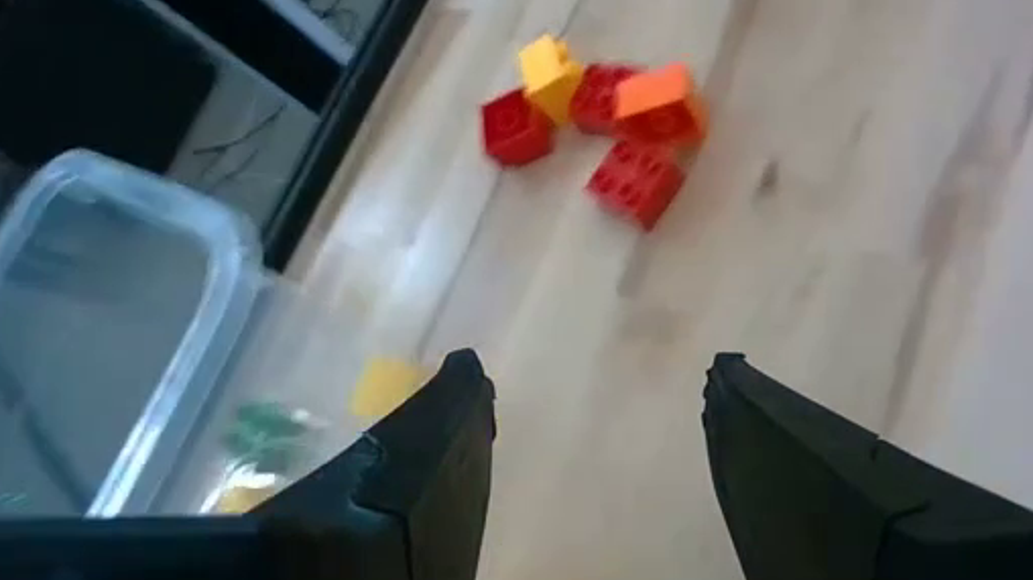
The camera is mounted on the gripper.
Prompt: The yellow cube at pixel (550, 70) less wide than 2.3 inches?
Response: Yes.

